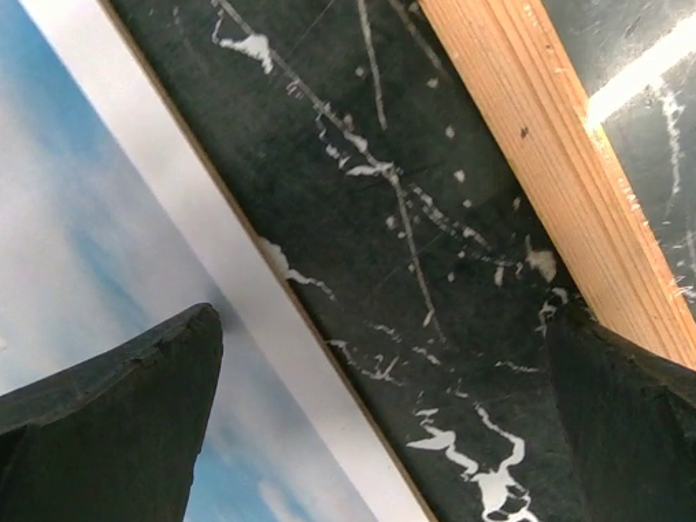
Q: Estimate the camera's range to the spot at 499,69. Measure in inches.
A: Close to 4.6 inches.
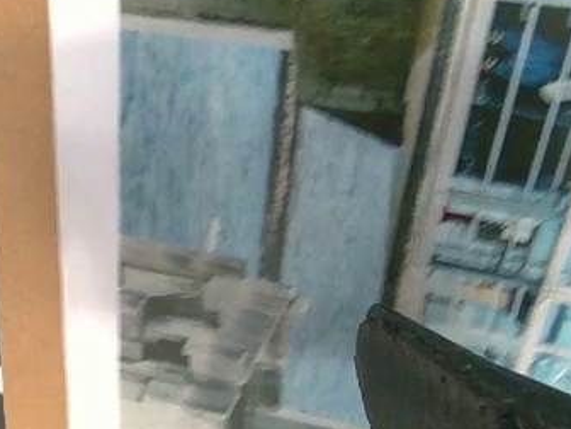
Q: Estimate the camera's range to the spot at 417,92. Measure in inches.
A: Close to 5.3 inches.
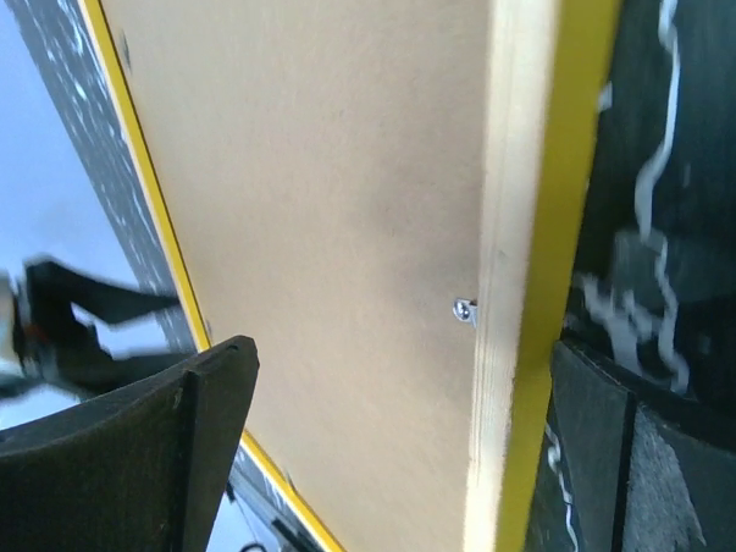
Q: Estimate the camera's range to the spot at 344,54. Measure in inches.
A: Close to 6.8 inches.
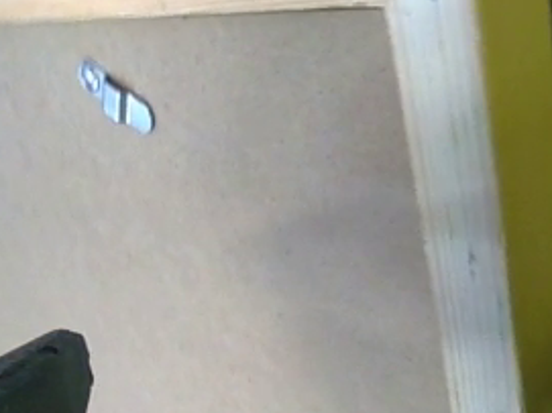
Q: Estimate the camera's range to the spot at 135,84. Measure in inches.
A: Close to 7.8 inches.
